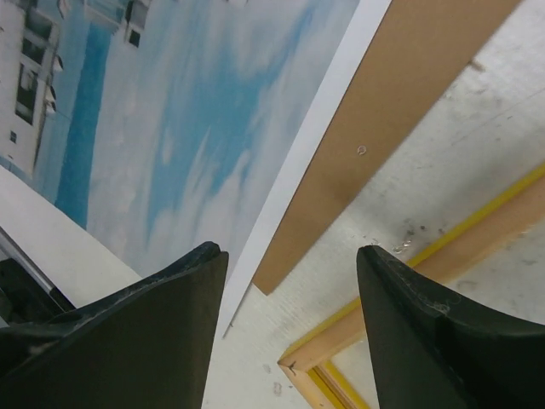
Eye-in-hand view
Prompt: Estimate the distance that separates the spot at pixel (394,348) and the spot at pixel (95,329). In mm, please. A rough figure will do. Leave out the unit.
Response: 71

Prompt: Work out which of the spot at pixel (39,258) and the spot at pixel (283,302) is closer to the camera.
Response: spot at pixel (283,302)

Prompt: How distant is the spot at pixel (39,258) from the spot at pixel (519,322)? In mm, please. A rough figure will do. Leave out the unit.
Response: 405

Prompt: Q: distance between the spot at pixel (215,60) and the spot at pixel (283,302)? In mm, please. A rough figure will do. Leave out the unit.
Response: 159

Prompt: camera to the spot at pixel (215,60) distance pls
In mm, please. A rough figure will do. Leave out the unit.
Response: 225

